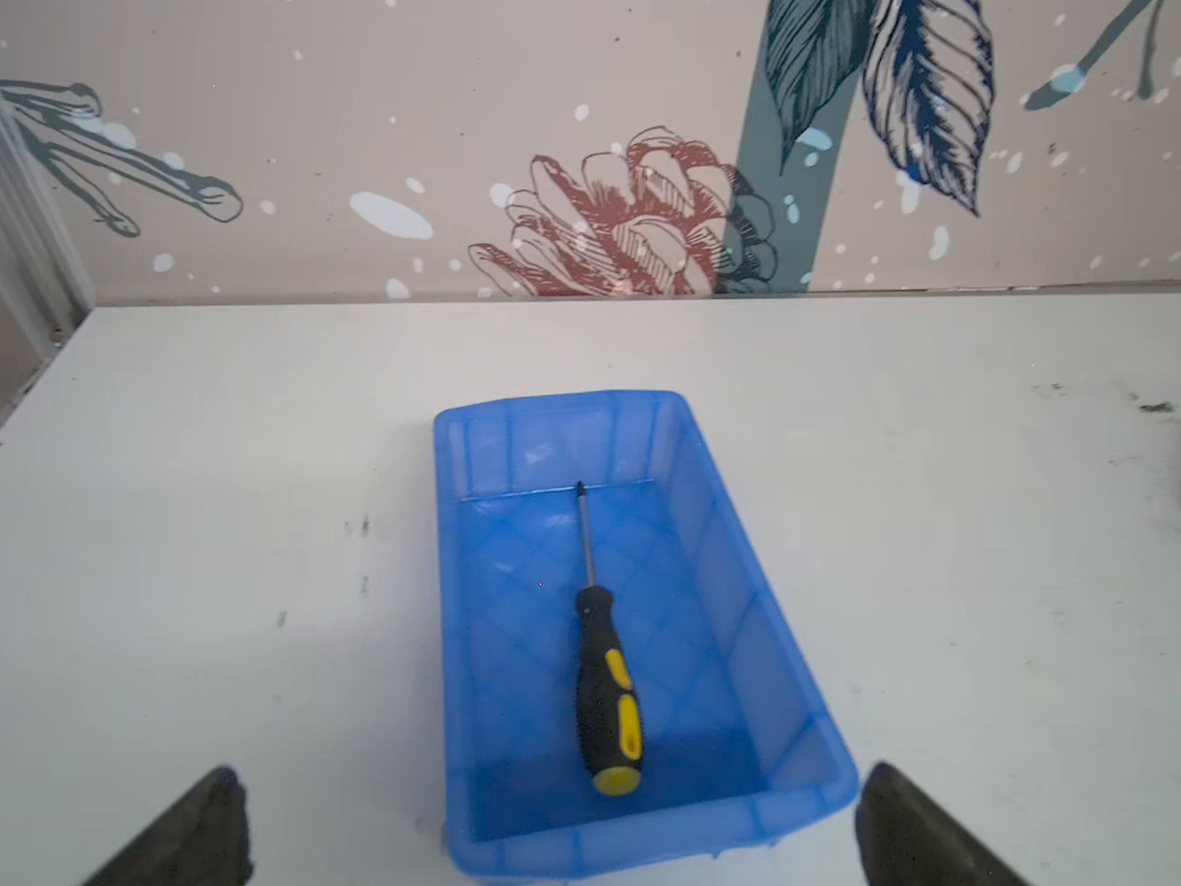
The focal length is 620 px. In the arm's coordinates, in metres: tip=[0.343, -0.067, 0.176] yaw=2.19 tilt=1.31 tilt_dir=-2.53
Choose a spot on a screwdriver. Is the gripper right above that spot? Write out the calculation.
Screwdriver: pixel (609, 721)
Where the gripper would land: below the picture
Offset right in the picture ≈ 0.030 m
Offset up in the picture ≈ 0.075 m
Picture right, in the arm's axes = (cos(yaw), sin(yaw)) = (cos(2.19), sin(2.19)) = (-0.580, 0.814)
Picture up, in the arm's axes = (-sin(yaw), cos(yaw)) = (-0.814, -0.580)
Move = offset right × picture right + offset up × picture up = 0.030 × (-0.580, 0.814) + 0.075 × (-0.814, -0.580) = (-0.078, -0.019) m
Target = tip + move = (0.343, -0.067) + (-0.078, -0.019) = (0.265, -0.086) m
Distance to move = √((-0.078)² + (-0.019)²) = 0.080 m
Lined up (within 0.02 m)? 0.080 ≥ 0.02, so no
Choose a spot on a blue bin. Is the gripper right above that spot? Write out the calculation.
Blue bin: pixel (749, 770)
Where the gripper would land: below the picture
Offset right in the picture ≈ 0.090 m
Offset up in the picture ≈ 0.068 m
Picture right, in the arm's axes = (cos(yaw), sin(yaw)) = (cos(2.19), sin(2.19)) = (-0.580, 0.814)
Picture up, in the arm's axes = (-sin(yaw), cos(yaw)) = (-0.814, -0.580)
Move = offset right × picture right + offset up × picture up = 0.090 × (-0.580, 0.814) + 0.068 × (-0.814, -0.580) = (-0.108, 0.034) m
Target = tip + move = (0.343, -0.067) + (-0.108, 0.034) = (0.235, -0.033) m
Distance to move = √((-0.108)² + 0.034²) = 0.113 m
Lined up (within 0.02 m)? 0.113 ≥ 0.02, so no
